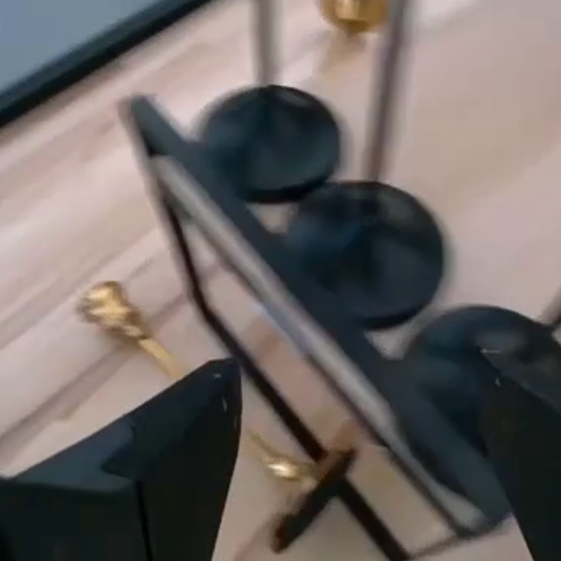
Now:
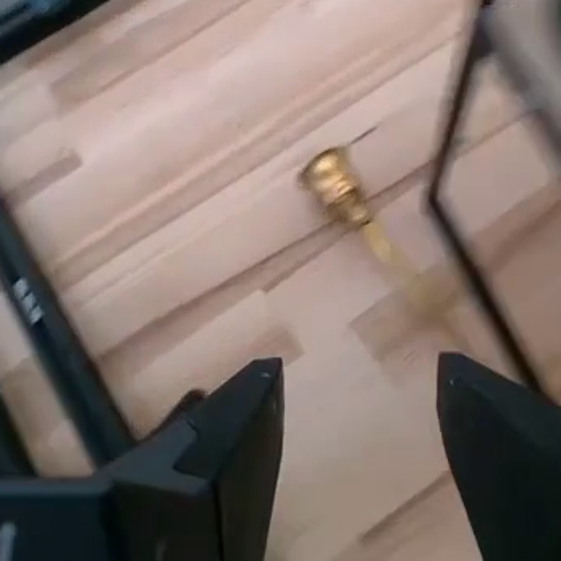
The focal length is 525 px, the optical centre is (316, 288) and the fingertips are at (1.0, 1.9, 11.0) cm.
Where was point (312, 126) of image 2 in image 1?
[95, 270]
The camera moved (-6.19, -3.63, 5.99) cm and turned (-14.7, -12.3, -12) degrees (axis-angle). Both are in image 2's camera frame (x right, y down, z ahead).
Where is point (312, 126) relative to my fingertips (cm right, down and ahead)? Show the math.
In image 1: (95, 270)
Lens distortion: small
Without the rotation = (95, 270) rotated by (14.7, 12.3, 12) degrees = (233, 103)
Disparity in x = 233 - 312 = -79 px
Pixels from centre = 233 - 316 = -83 px
Depth = (focal length * move right - pixels from centre * move ahead) / disparity = (525 * (-6.19) - (-83) * 5.99) / (-79) = (-3249.75 - (-497.17)) / (-79) = -2752.58 / (-79) = 34.8 cm
Right of the camera = (x - centre x) * depth / focal length = (312 - 316) * 34.8 / 525 = -0.3 cm
Down from the camera = (y - centre y) * depth / focal length = (126 - 288) * 34.8 / 525 = -10.7 cm
Offset = (right, down, depth) - fingertips = (-0.3, -10.7, 34.8) - (1.0, 1.9, 11.0) = (-1.3, -12.6, 23.8) cm
Would closing now pinch that exact spot? no
